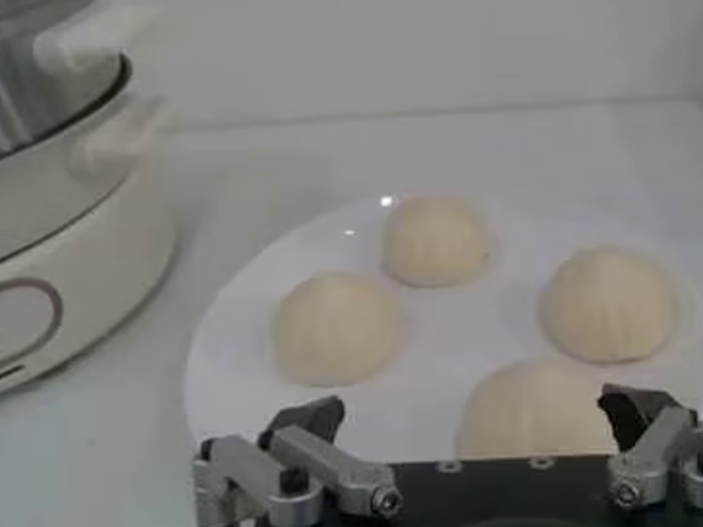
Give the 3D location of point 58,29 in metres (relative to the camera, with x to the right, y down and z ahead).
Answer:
(-0.167, -0.135, 0.390)

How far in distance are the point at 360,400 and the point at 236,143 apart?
433 mm

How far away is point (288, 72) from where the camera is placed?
724 mm

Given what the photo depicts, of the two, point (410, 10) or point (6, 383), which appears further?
point (410, 10)

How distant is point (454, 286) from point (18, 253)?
0.28 metres

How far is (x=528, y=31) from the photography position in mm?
661

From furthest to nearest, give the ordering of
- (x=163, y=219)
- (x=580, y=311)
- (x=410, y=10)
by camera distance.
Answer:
(x=410, y=10) → (x=163, y=219) → (x=580, y=311)

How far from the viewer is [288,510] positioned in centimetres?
14.5

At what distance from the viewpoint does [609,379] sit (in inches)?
14.15

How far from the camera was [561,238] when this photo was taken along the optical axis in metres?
0.48

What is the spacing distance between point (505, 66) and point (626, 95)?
14.5 cm

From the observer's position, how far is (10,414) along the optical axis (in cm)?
42.5

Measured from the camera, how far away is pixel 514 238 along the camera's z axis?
490 millimetres

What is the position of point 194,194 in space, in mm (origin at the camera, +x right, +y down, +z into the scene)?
(-150, -68, 645)

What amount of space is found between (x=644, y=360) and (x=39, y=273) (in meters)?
0.38

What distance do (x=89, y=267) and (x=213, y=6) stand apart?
1.185 ft

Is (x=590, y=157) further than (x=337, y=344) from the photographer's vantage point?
Yes

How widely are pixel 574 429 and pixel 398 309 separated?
15.8 cm

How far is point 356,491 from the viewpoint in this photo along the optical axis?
0.15m

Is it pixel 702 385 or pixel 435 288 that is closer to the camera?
pixel 702 385

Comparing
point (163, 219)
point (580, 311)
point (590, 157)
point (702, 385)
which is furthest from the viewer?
point (590, 157)

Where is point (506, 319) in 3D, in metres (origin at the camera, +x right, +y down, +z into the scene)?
(0.105, 0.037, 0.418)

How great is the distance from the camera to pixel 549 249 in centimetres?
47.3
